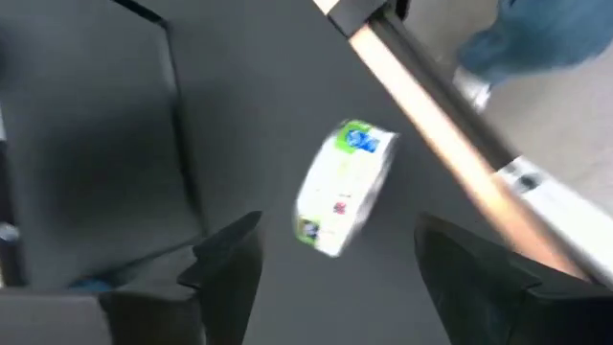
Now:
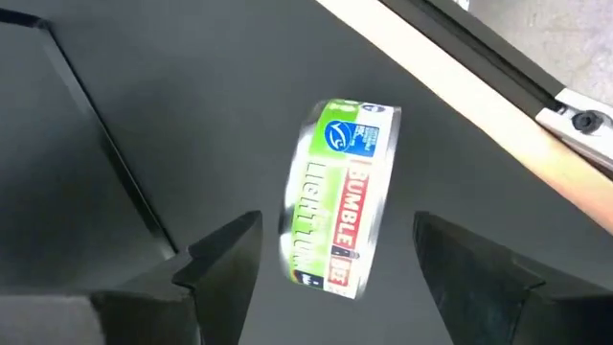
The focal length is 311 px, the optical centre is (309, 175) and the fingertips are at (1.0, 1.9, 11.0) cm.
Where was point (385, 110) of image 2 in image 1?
[387, 133]
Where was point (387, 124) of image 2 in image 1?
[386, 140]
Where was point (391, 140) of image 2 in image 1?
[387, 150]
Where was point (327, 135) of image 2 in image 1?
[346, 137]
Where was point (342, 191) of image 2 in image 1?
[349, 168]
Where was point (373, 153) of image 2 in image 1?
[373, 152]
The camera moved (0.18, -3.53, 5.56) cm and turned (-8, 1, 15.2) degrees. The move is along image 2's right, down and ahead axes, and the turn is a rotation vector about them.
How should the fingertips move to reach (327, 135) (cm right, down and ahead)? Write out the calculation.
Same point in image 1: (346, 137)
Lens distortion: small
With the camera's turn undone = (346, 137) rotated by (8, -1, -15.2) degrees = (324, 84)
Parallax in y = 84 - 135 = -51 px
Pixels from centre = 84 - 175 = -91 px
Depth = (focal length * move down - pixels from centre * move ahead) / parallax = (311 * (-3.53) - (-91) * 5.56) / (-51) = (-1097.83 - (-505.96)) / (-51) = -591.87 / (-51) = 11.6 cm
Right of the camera = (x - centre x) * depth / focal length = (327 - 309) * 11.6 / 311 = 0.7 cm
Down from the camera = (y - centre y) * depth / focal length = (135 - 175) * 11.6 / 311 = -1.5 cm
From the fingertips = (right, down, depth) - fingertips = (0.7, -1.5, 11.6) - (1.0, 1.9, 11.0) = (-0.3, -3.4, 0.6) cm
Would closing now pinch that exact spot? no
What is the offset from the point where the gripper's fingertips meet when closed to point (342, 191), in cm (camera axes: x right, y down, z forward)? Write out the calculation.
Same point in image 1: (349, 168)
Lens distortion: small
With the camera's turn undone = (349, 168) rotated by (8, -1, -15.2) degrees = (335, 115)
Parallax in y = 115 - 191 = -76 px
Pixels from centre = 115 - 175 = -60 px
Depth = (focal length * move down - pixels from centre * move ahead) / parallax = (311 * (-3.53) - (-60) * 5.56) / (-76) = (-1097.83 - (-333.6)) / (-76) = -764.23 / (-76) = 10.1 cm
Right of the camera = (x - centre x) * depth / focal length = (342 - 309) * 10.1 / 311 = 1.1 cm
Down from the camera = (y - centre y) * depth / focal length = (191 - 175) * 10.1 / 311 = 0.5 cm
From the fingertips = (right, down, depth) - fingertips = (1.1, 0.5, 10.1) - (1.0, 1.9, 11.0) = (0.1, -1.4, -0.9) cm
Would closing now pinch that exact spot? maybe
